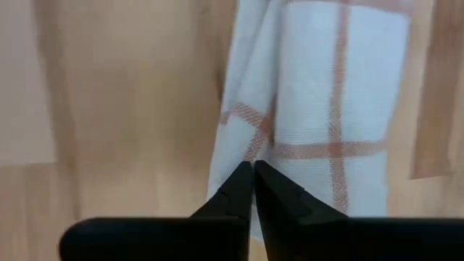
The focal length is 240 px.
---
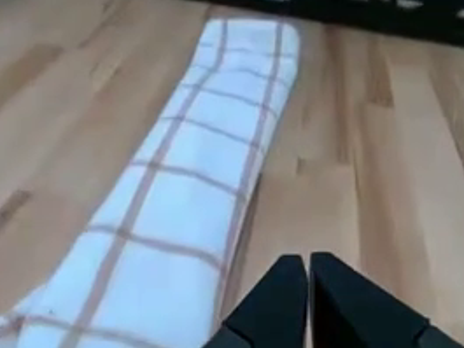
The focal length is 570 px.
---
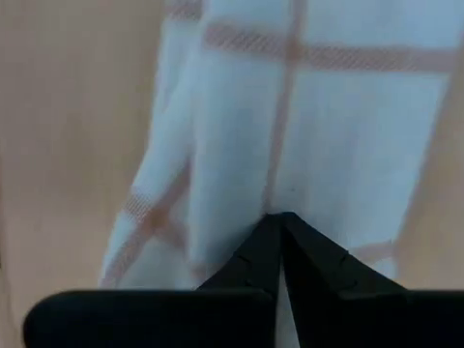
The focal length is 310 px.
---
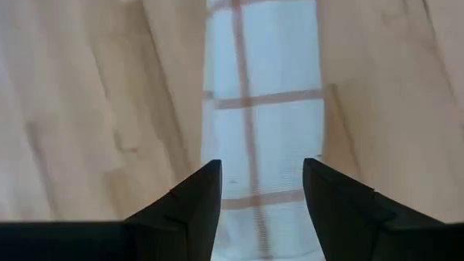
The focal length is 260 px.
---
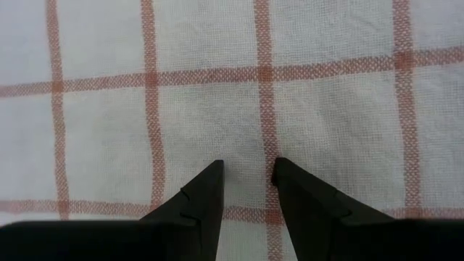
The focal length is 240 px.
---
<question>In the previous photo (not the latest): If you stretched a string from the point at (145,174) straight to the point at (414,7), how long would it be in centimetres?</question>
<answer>24.9 cm</answer>
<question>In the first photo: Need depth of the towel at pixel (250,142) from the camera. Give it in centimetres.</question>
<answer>12.1 cm</answer>
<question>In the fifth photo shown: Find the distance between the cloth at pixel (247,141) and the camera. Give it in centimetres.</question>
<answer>10.5 cm</answer>
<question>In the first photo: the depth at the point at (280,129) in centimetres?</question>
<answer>12.5 cm</answer>
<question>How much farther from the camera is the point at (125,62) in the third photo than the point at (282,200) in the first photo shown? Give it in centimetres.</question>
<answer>3.6 cm</answer>
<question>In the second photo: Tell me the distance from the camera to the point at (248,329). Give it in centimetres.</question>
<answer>7.2 cm</answer>
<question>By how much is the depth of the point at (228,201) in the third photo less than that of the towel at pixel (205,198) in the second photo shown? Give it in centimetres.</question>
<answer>22.3 cm</answer>
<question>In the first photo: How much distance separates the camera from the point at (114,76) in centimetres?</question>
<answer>11.4 cm</answer>
